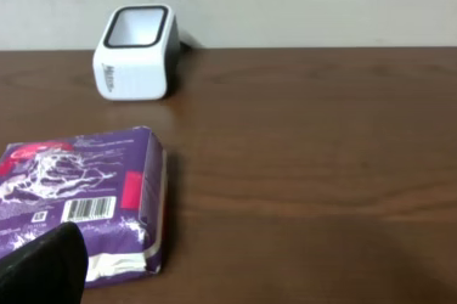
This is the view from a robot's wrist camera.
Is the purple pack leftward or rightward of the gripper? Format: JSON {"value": "left"}
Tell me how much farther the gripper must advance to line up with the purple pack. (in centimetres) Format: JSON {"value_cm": 16.0}
